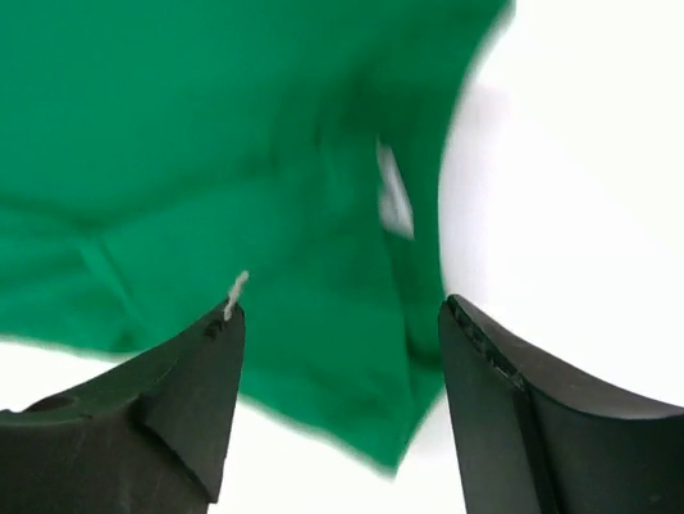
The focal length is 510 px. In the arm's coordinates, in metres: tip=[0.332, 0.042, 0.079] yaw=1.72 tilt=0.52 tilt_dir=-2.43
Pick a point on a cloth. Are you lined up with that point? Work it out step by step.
Cloth: pixel (165, 95)
Spot straight below the gripper: (398, 201)
Offset right in the image ≈ -0.113 m
Offset up in the image ≈ 0.044 m
Image right, in the arm's axes = (cos(yaw), sin(yaw)) = (cos(1.72), sin(1.72)) = (-0.149, 0.989)
Image up, in the arm's axes = (-sin(yaw), cos(yaw)) = (-0.989, -0.149)
Move = offset right * image right + offset up * image up = -0.113 * (-0.149, 0.989) + 0.044 * (-0.989, -0.149) = (-0.027, -0.118) m
Target = tip + move = (0.332, 0.042) + (-0.027, -0.118) = (0.305, -0.076) m
Length of the move = sqrt((-0.027)^2 + (-0.118)^2) = 0.121 m
Lined up (within 0.02 m)? 0.121 >= 0.02, so no
